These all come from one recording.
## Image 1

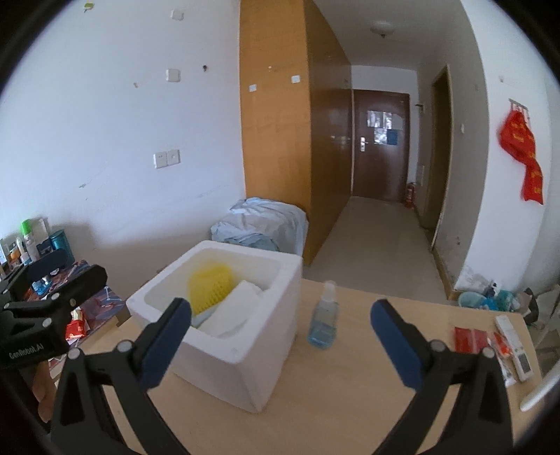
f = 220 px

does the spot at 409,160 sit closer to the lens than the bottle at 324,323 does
No.

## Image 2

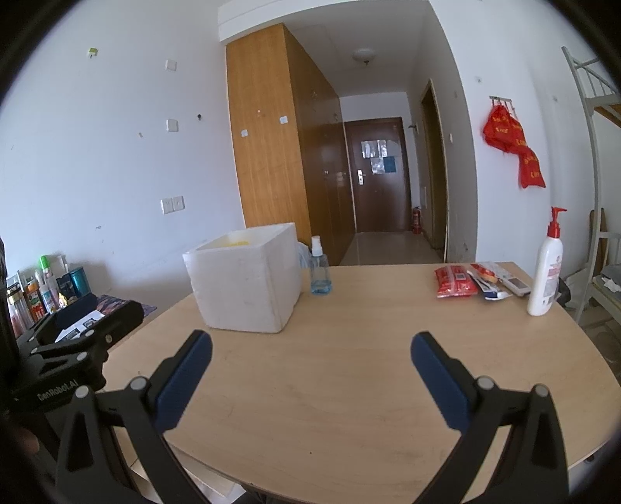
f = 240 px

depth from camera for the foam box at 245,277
Approximately 36.7 cm.

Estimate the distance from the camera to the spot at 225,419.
Approximately 22.7 cm.

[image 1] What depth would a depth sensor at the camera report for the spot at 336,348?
Approximately 31.8 cm.

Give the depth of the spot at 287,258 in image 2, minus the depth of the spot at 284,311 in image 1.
20.5 cm.

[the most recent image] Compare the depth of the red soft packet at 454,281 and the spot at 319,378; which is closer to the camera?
The spot at 319,378.

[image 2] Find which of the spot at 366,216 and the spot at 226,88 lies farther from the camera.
The spot at 366,216.

